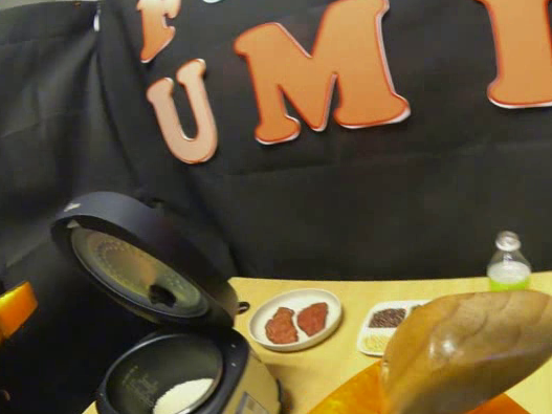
estimated depth of the spot at (510,2): 14.2 in
range to the spot at (336,192): 27.4 in
measured depth of the spot at (313,118): 25.8 in
estimated depth of the spot at (369,332): 20.3 in
